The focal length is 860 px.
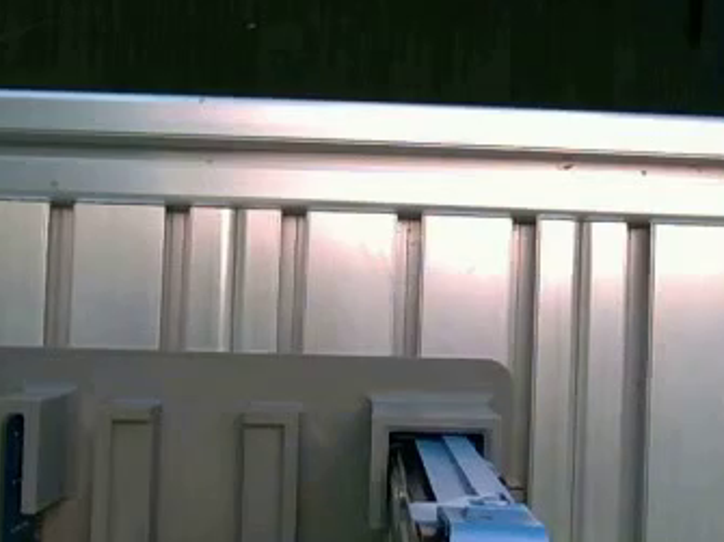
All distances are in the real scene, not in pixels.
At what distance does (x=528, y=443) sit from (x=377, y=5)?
0.91 metres

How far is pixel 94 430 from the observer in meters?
0.28

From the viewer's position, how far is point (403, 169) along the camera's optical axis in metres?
0.29

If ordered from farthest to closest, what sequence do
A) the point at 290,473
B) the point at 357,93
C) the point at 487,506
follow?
the point at 357,93, the point at 290,473, the point at 487,506

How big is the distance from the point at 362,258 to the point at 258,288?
0.120ft

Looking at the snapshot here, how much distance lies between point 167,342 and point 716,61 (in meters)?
1.00

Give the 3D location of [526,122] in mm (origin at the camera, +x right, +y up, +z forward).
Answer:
(57, 51, 293)

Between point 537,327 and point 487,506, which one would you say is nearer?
point 487,506

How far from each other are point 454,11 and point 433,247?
87.5 cm

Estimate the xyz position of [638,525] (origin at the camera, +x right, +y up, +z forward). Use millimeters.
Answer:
(95, -88, 289)

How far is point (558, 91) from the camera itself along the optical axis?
1093 millimetres

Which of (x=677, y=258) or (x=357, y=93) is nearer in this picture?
(x=677, y=258)

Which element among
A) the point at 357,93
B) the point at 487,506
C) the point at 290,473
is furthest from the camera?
the point at 357,93

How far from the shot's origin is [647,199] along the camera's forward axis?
11.54 inches

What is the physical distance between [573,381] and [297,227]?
0.356ft

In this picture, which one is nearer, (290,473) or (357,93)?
(290,473)

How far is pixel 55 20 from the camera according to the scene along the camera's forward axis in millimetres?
1112

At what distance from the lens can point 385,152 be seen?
0.29m

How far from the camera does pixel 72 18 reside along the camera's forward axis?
1112 millimetres

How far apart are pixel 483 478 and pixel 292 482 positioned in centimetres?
9.8

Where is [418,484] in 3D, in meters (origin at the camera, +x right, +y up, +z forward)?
(0.014, -0.052, 0.208)

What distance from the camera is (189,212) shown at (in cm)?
29.7

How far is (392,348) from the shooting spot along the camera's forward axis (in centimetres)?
29.1
